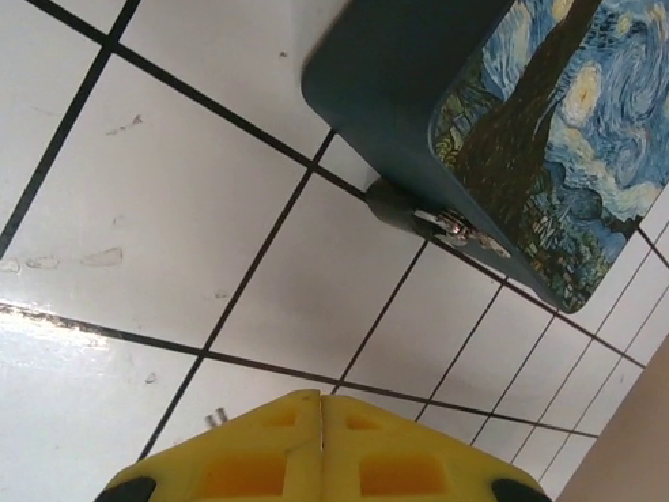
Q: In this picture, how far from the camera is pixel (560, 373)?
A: 51.2 centimeters
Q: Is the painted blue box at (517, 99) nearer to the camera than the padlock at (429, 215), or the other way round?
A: The painted blue box
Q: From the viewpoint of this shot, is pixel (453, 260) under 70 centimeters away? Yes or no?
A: Yes
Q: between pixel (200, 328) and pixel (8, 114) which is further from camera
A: Pixel (200, 328)
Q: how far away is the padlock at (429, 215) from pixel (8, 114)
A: 16.8 centimeters
